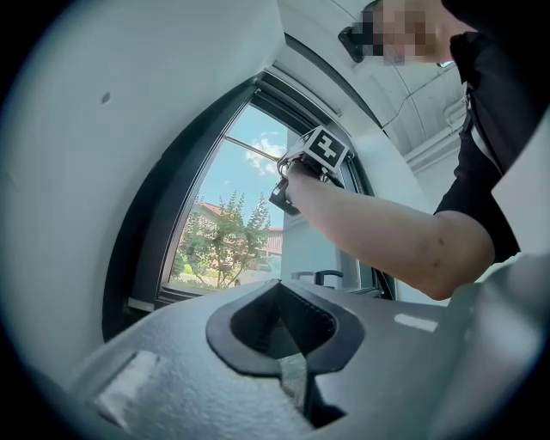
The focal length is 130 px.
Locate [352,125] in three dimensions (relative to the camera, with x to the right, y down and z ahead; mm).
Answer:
(613, -755, 843)

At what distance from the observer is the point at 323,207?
0.17 metres

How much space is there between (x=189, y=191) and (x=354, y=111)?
4.522ft

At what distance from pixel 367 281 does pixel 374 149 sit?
75.6 centimetres

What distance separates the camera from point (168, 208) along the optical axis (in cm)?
13.7

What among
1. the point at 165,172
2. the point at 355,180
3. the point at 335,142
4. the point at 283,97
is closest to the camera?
the point at 165,172

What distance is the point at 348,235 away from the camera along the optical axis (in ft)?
0.48

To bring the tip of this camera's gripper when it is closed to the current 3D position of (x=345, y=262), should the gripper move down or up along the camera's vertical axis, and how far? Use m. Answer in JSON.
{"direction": "down", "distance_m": 0.168}

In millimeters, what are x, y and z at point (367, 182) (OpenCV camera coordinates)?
(499, -192, 628)

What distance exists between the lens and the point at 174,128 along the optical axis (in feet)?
0.42

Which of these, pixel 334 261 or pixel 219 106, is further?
pixel 334 261

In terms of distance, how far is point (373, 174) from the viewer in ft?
2.07

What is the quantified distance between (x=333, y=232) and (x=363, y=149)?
0.89 m

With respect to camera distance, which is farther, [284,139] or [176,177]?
[284,139]

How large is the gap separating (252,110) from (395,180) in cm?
79.8

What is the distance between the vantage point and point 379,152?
614 millimetres

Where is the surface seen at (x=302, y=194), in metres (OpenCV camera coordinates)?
(0.040, -0.037, 0.209)

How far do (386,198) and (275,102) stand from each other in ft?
2.32

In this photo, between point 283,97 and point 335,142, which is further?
point 283,97

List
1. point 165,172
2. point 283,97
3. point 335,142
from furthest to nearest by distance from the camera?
point 283,97, point 335,142, point 165,172

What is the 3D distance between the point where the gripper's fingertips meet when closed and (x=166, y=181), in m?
0.19

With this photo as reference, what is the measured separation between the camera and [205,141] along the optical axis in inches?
7.88

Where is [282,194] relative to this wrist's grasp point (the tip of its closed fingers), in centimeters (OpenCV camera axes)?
(0.1, -10.0, 16.0)

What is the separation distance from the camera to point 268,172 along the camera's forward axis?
0.51 meters

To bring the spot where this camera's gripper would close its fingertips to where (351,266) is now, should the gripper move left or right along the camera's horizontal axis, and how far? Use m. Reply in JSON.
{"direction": "right", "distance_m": 0.335}

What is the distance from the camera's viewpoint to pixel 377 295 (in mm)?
367

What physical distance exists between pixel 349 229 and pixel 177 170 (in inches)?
9.73
